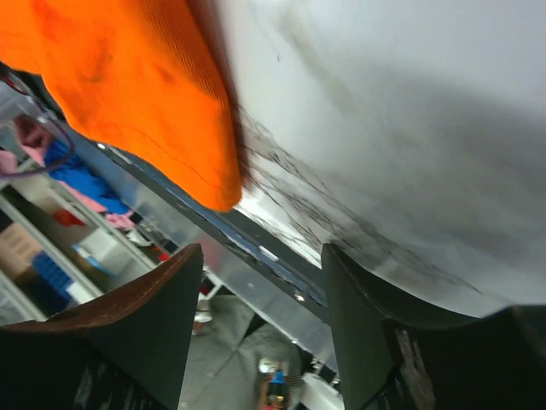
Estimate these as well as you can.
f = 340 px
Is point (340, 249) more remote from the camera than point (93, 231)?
no
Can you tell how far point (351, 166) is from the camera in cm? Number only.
9.2
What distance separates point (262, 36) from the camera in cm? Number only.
7.5
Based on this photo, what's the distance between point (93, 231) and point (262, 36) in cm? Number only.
245.8
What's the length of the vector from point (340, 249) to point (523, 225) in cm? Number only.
7.4
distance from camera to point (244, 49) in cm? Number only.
8.2
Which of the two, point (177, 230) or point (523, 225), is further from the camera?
point (177, 230)
